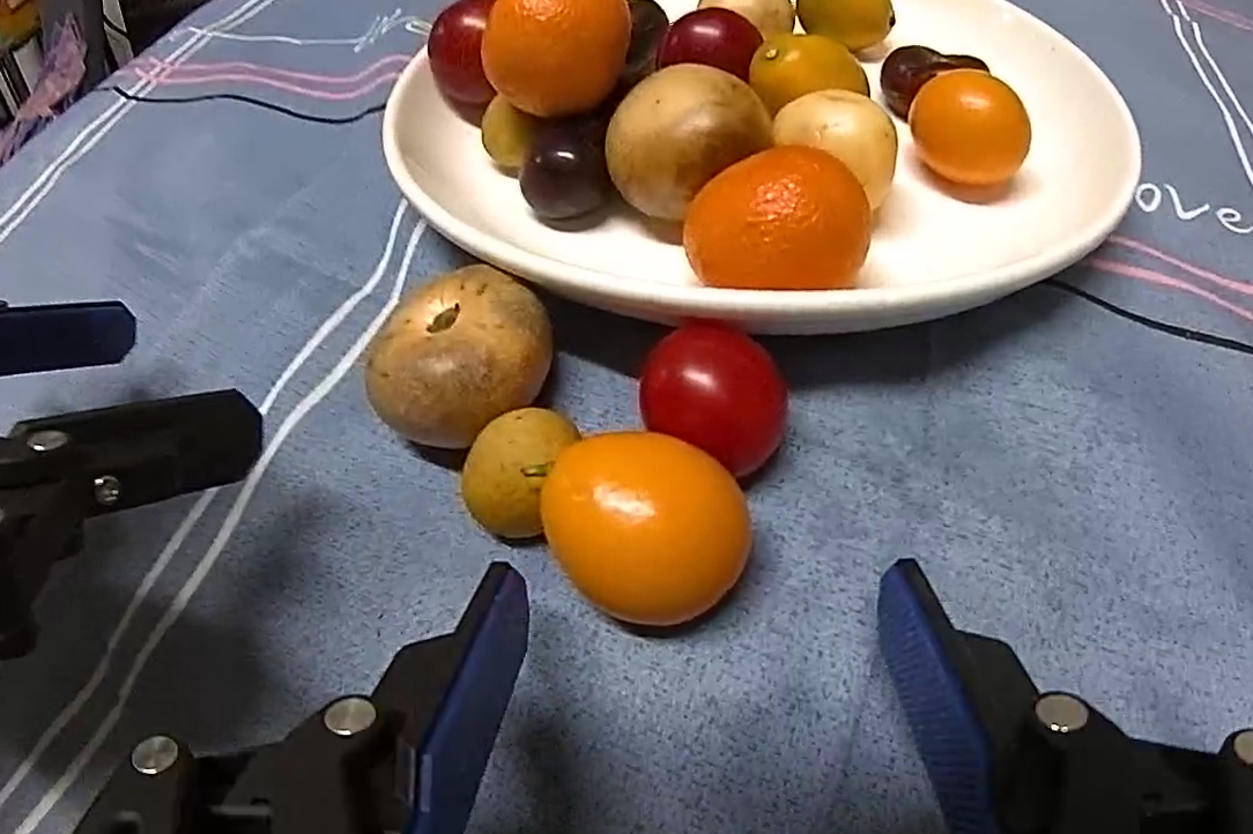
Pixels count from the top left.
[INFO] object width the orange oval fruit at x=643, y=519: 3.6cm
